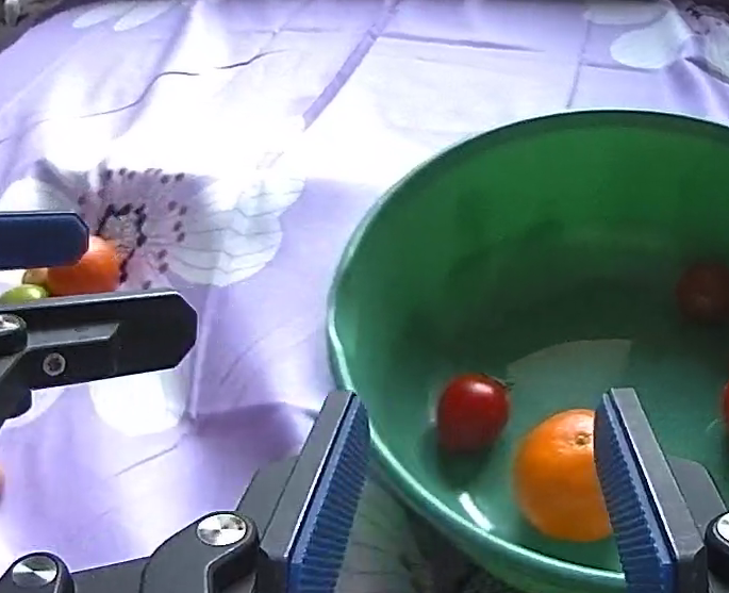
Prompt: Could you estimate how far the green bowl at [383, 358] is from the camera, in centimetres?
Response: The camera is 24.1cm from the green bowl at [383, 358].

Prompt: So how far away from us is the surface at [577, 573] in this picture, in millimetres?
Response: 137mm or so.

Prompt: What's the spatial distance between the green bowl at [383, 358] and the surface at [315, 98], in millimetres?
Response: 247mm

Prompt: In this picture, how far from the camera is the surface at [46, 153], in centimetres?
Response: Its depth is about 41.6cm.

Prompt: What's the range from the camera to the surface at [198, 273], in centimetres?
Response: Somewhere near 32.9cm.

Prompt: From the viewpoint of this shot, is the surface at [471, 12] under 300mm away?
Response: No.

